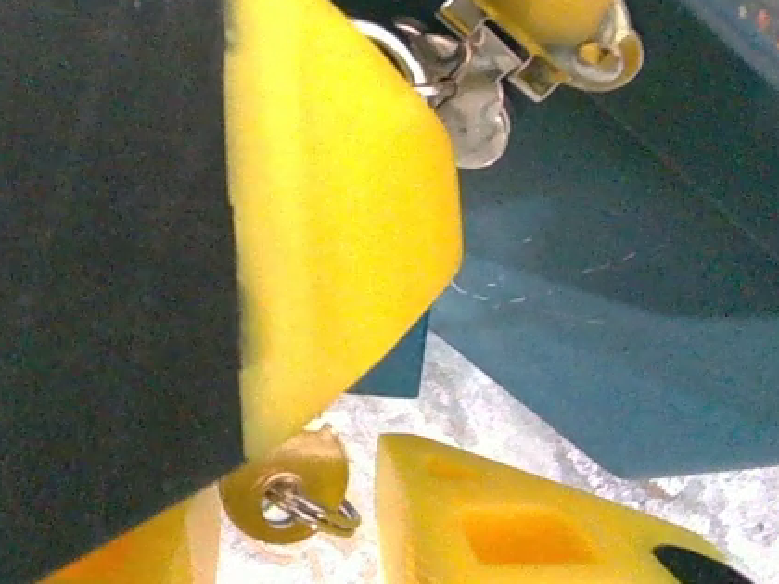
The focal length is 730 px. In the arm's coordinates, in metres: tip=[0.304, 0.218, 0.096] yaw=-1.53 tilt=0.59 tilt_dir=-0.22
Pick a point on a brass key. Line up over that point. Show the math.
Brass key: at (284, 481)
Spot straight below the gripper: (298, 473)
Gap right in the image ≈ -0.004 m
Gap up in the image ≈ 0.003 m
Image right, in the arm's axes = (cos(yaw), sin(yaw)) = (cos(-1.53), sin(-1.53)) = (0.041, -0.999)
Image up, in the arm's axes = (-sin(yaw), cos(yaw)) = (0.999, 0.041)
Move = gap right × image right + gap up × image up = -0.004 × (0.041, -0.999) + 0.003 × (0.999, 0.041) = (0.003, 0.004) m
Goal = tip + move = (0.304, 0.218) + (0.003, 0.004) = (0.307, 0.222) m
Distance to move = √(0.003² + 0.004²) = 0.005 m
Lined up before the move (within 0.02 m)? 0.005 < 0.02, so yes
